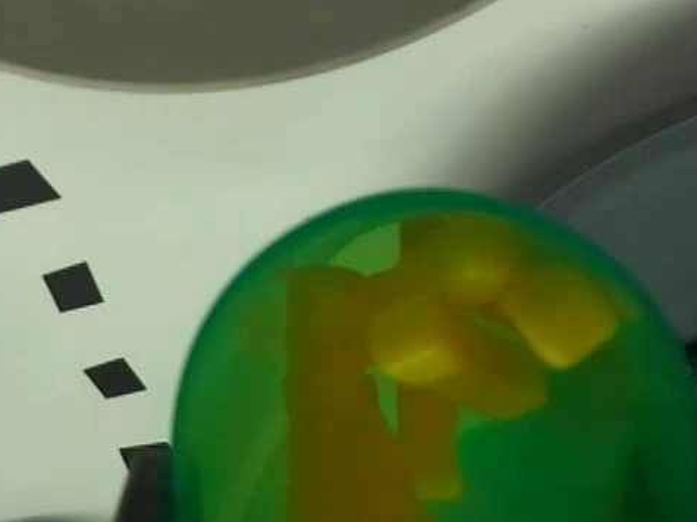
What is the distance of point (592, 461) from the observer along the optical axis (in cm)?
16.5

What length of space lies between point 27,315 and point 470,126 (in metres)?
0.17

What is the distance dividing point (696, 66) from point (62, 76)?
0.635 ft

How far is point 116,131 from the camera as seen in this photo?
1.104ft

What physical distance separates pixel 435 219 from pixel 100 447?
0.30 m

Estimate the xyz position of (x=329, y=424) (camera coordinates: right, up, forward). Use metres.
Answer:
(-0.003, -0.025, 0.165)

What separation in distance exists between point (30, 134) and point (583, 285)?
22.3 centimetres

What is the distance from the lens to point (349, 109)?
339 mm

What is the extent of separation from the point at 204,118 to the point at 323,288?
0.592ft

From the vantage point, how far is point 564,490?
16.6 cm

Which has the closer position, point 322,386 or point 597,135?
point 322,386

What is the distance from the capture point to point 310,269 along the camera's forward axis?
0.17 meters

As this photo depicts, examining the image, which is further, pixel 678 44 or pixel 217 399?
pixel 678 44

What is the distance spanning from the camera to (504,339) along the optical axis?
170 millimetres

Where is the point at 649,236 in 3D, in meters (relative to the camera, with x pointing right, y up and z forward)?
(0.097, 0.007, 0.373)

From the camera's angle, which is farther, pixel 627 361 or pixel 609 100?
pixel 609 100

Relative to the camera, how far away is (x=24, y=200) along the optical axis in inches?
13.81

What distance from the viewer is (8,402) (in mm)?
414

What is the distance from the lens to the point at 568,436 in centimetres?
16.7

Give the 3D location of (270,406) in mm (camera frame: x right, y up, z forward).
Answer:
(-12, -22, 162)

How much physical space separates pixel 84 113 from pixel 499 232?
0.662 feet
